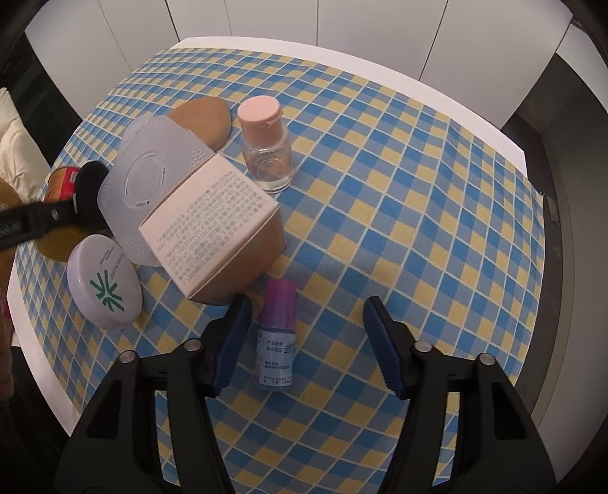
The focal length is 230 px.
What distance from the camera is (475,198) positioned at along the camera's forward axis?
0.473 feet

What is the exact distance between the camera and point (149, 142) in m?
0.12

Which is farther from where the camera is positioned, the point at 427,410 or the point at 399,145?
the point at 399,145

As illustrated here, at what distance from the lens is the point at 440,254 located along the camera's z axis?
13.1 centimetres

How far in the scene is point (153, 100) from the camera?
188mm

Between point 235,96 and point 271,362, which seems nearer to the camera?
point 271,362

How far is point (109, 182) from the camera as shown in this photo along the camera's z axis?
115mm

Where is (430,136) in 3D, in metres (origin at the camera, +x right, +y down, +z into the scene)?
(0.106, -0.087, 0.162)

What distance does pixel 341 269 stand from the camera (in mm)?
129

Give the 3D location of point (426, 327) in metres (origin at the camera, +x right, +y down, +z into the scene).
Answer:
(0.071, 0.051, 0.117)

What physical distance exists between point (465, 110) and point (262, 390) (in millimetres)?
309

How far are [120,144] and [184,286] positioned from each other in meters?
0.20

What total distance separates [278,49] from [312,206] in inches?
8.62

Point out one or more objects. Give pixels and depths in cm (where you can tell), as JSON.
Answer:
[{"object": "small purple-capped dropper bottle", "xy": [276, 338], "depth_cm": 10.2}, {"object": "pale cardboard box", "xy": [213, 224], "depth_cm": 8.4}, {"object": "white round compact", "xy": [105, 287]}, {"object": "clear pink-capped bottle", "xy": [266, 146]}]

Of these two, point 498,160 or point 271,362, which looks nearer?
point 271,362

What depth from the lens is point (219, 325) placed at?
0.09m

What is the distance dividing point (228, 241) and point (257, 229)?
0.01 metres

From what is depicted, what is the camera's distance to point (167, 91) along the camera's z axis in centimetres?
19.2
